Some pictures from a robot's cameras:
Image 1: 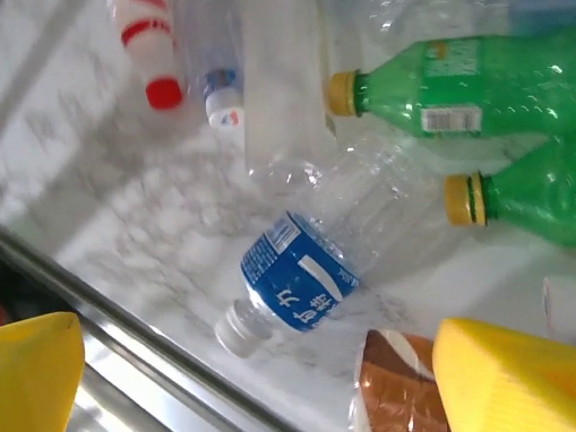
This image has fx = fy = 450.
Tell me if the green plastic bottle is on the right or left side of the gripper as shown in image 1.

right

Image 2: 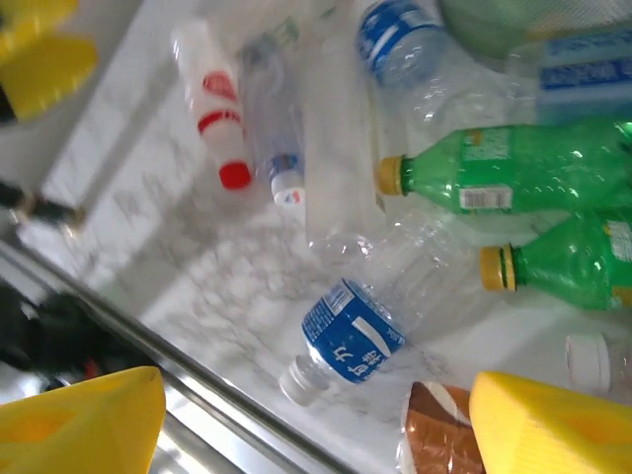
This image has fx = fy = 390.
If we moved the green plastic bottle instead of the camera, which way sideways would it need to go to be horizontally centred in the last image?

left

